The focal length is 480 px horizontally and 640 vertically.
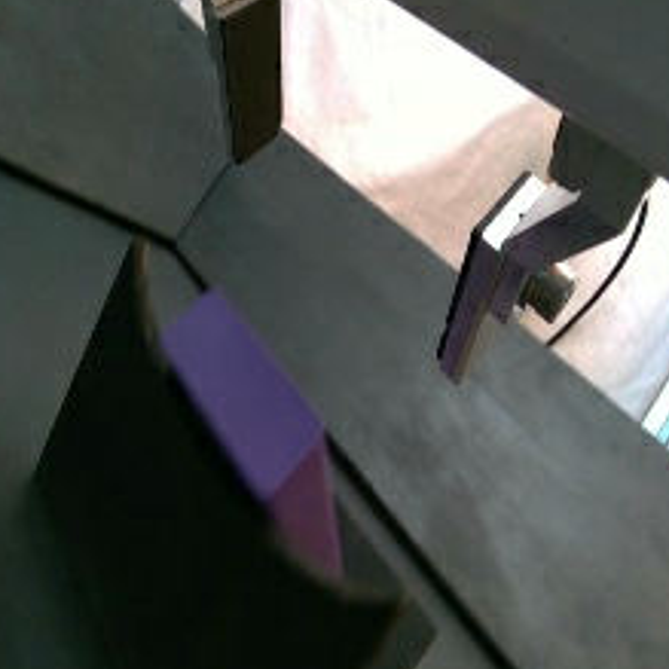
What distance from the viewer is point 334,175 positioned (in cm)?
55.2

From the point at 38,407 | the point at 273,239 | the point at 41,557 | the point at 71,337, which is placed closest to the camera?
the point at 41,557

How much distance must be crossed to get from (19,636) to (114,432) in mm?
47

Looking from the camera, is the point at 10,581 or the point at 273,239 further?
the point at 273,239

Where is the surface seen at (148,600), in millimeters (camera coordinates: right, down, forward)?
(-53, 57, 134)

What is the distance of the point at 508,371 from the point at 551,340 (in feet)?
0.457

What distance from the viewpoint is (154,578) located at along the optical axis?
134mm

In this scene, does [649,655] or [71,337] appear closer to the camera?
[71,337]

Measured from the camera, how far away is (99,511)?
0.487 ft

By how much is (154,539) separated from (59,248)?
0.241 m

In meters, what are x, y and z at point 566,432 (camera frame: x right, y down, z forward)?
(0.180, 0.057, 0.378)

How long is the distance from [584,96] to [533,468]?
12.91 inches

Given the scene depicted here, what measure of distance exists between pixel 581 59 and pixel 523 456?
333 mm

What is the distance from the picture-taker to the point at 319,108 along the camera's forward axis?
0.686 m

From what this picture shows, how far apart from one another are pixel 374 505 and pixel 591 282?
32.8 centimetres

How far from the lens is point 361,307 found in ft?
1.438

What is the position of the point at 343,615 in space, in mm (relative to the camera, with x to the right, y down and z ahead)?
(2, 46, 105)

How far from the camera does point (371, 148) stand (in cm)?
63.6

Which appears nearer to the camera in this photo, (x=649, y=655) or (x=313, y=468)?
(x=313, y=468)

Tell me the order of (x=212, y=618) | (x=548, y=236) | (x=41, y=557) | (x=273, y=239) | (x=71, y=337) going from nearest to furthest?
(x=548, y=236)
(x=212, y=618)
(x=41, y=557)
(x=71, y=337)
(x=273, y=239)

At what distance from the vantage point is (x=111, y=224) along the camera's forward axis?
0.418 meters

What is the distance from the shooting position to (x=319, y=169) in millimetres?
557

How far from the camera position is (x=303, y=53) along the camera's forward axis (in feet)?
2.348
